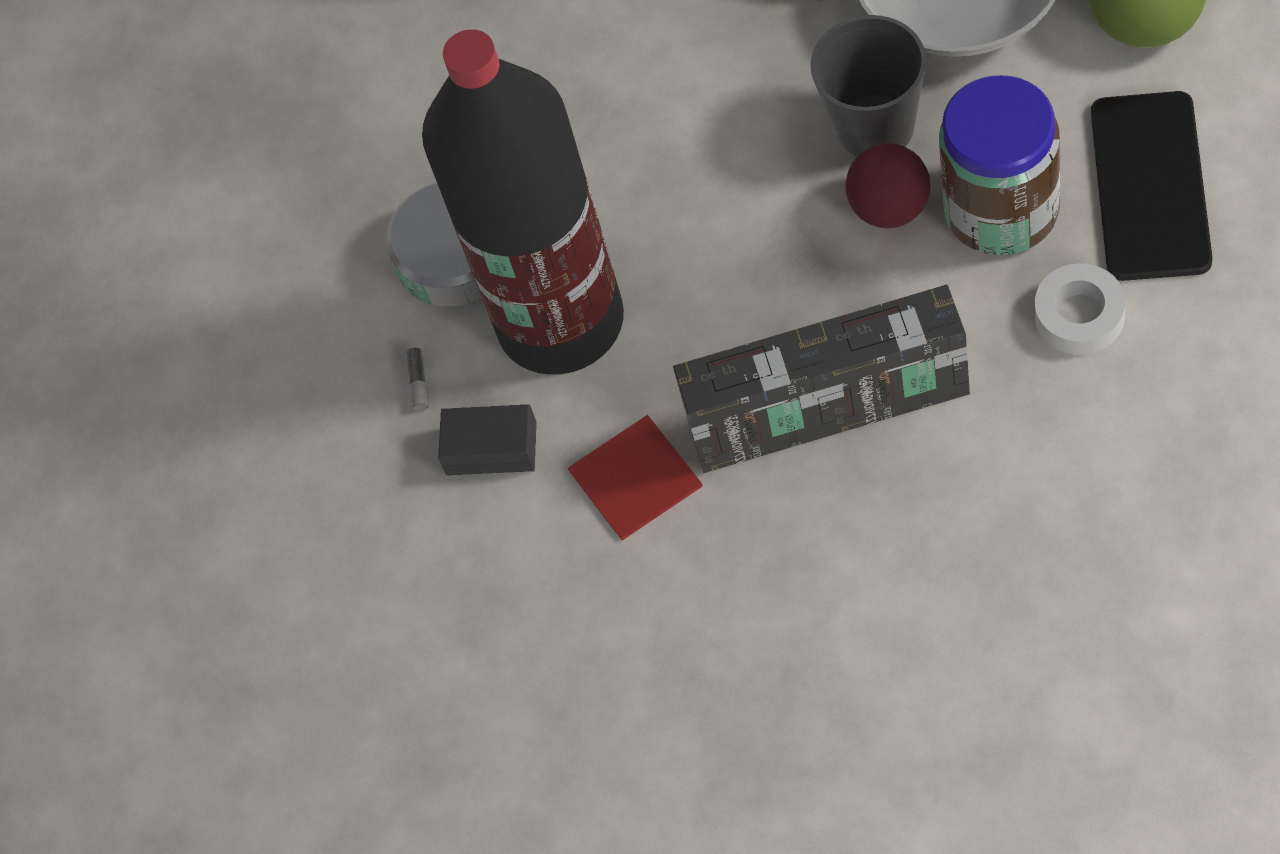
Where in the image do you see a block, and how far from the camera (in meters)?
(487, 439), 1.726 meters

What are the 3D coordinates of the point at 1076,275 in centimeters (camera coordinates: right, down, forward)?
(28.4, -9.9, 173.0)

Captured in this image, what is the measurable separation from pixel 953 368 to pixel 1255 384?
0.639ft

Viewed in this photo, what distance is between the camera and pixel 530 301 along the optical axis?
5.530 ft

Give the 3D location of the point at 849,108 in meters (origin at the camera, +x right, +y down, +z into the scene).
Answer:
(0.137, -0.209, 1.743)

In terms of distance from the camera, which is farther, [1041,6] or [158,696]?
[1041,6]

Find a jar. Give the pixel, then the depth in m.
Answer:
(1000, 165), 1.671 m

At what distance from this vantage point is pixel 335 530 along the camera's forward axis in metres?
1.743

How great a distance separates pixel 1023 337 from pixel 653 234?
0.263 metres

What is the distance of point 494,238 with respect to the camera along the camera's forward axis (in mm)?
1620

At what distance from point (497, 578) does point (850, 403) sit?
9.95 inches

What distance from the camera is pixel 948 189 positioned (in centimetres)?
172.7

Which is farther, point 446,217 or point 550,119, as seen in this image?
point 446,217

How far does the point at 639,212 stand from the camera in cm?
182.1

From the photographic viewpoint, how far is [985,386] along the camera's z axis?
1724 mm

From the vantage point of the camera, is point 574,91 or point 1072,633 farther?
point 574,91

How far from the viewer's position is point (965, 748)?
5.296 feet

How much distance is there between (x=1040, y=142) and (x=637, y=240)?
0.962ft

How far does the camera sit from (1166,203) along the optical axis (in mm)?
1757
